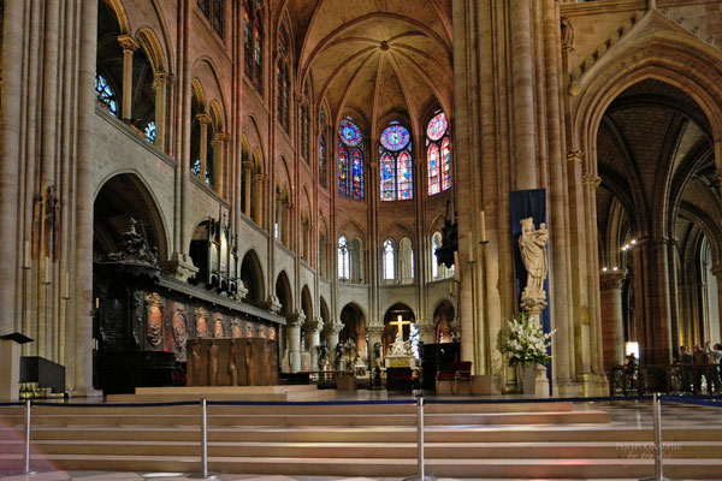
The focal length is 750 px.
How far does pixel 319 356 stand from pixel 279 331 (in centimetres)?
632

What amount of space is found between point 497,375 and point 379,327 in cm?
3112

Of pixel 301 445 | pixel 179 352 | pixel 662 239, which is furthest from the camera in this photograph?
pixel 662 239

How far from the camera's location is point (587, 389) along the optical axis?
1666 centimetres

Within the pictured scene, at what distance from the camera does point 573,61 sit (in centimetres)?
1847

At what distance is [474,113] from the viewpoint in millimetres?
17484

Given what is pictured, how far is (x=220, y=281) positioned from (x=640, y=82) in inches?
532

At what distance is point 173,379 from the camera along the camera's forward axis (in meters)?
17.8

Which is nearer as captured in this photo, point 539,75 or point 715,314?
point 539,75

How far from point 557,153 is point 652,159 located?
9.20 meters

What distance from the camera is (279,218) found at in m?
34.8

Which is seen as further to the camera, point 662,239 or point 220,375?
point 662,239

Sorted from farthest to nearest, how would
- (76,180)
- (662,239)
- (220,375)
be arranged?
(662,239), (76,180), (220,375)

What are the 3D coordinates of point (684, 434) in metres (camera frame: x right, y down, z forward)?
(3.45, 2.07, 8.04)

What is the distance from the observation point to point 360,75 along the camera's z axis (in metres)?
43.4

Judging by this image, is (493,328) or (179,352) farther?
(179,352)

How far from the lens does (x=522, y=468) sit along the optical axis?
7.38m

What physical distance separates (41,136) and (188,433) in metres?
8.53

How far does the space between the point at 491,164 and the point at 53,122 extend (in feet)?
30.1

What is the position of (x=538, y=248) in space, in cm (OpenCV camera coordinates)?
(317, 14, 1347)

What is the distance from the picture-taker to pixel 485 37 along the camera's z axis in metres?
17.0

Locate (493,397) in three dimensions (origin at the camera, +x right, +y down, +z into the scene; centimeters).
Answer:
(210, 248, 1188)

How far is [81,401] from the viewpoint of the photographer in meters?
13.2
